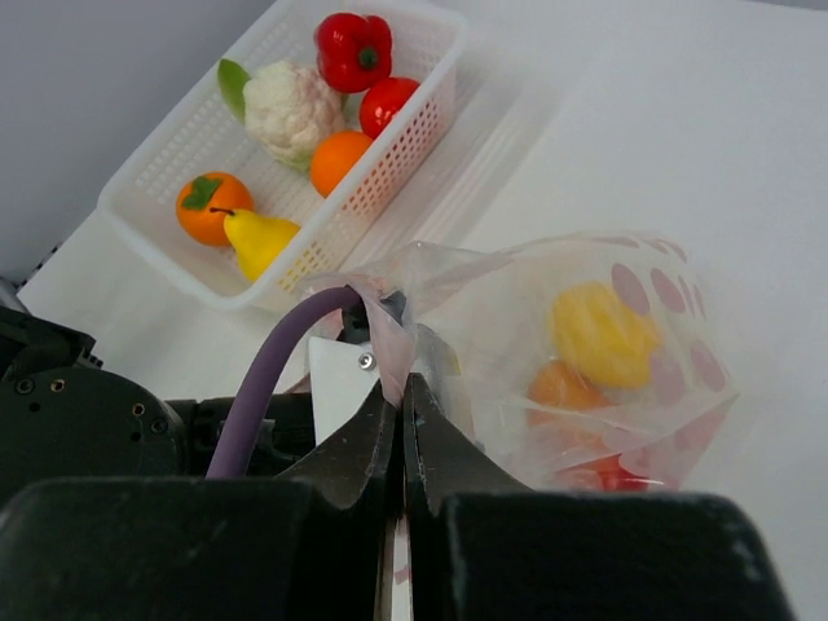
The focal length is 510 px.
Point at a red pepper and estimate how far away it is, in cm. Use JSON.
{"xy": [353, 45], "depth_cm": 48.5}
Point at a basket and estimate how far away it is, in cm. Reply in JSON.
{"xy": [417, 123], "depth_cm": 46.2}
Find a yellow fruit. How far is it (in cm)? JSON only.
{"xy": [263, 241], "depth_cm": 46.0}
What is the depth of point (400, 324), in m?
0.159
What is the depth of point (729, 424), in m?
0.347
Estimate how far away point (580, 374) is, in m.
0.341
